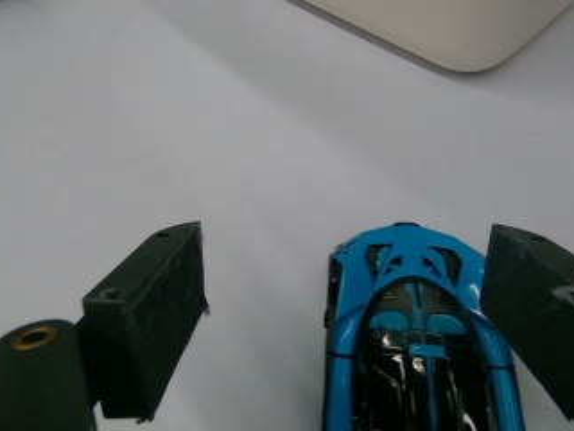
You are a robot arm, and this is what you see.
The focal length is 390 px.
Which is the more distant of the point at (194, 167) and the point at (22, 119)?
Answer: the point at (22, 119)
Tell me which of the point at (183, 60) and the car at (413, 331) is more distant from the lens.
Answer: the point at (183, 60)
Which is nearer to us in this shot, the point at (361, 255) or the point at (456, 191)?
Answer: the point at (361, 255)
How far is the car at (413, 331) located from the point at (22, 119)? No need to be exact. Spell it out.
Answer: eleven inches
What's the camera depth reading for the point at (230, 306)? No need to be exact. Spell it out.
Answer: seven inches
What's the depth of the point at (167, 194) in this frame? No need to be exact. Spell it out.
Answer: eight inches
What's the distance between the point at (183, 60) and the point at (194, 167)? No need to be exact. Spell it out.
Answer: four inches
